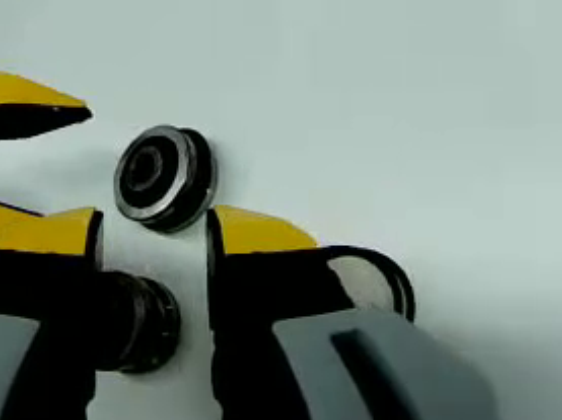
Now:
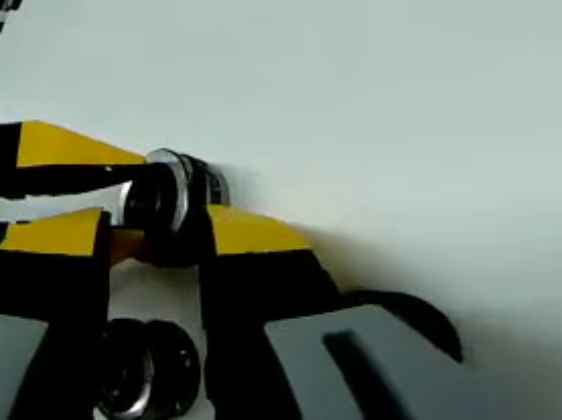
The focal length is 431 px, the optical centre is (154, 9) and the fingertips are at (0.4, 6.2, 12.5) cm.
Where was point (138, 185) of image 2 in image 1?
[138, 153]
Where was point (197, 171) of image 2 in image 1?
[194, 144]
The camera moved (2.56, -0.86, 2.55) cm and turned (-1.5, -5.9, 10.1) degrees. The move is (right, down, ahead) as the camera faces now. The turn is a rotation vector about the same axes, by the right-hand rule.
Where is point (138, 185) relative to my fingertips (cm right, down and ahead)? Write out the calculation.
Match in image 1: (138, 153)
Lens distortion: small
Without the rotation = (138, 153) rotated by (1.5, 5.9, -10.1) degrees = (207, 138)
Parallax in x = 207 − 138 = 69 px
Pixels from centre = 207 − 154 = 53 px
Depth = (focal length × move right − pixels from centre × move ahead) ÷ parallax = (431 × 2.56 − 53 × 2.55) ÷ 69 = (1103.36 − 135.15) ÷ 69 = 968.21 ÷ 69 = 14.0 cm
Right of the camera ≈ -0.5 cm
Down from the camera ≈ 6.1 cm
Offset = (right, down, depth) − fingertips = (-0.5, 6.1, 14.0) − (0.4, 6.2, 12.5) = (-0.9, -0.1, 1.5) cm
Between the fingers? maybe
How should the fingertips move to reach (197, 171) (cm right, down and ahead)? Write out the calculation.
Match in image 1: (194, 144)
Lens distortion: small
Without the rotation = (194, 144) rotated by (1.5, 5.9, -10.1) degrees = (261, 121)
Parallax in x = 261 − 197 = 64 px
Pixels from centre = 261 − 154 = 107 px
Depth = (focal length × move right − pixels from centre × move ahead) ÷ parallax = (431 × 2.56 − 107 × 2.55) ÷ 64 = (1103.36 − 272.85) ÷ 64 = 830.51 ÷ 64 = 13.0 cm
Right of the camera ≈ 1.4 cm
Down from the camera ≈ 5.1 cm
Offset = (right, down, depth) − fingertips = (1.4, 5.1, 13.0) − (0.4, 6.2, 12.5) = (1.0, -1.1, 0.5) cm
Between the fingers? maybe
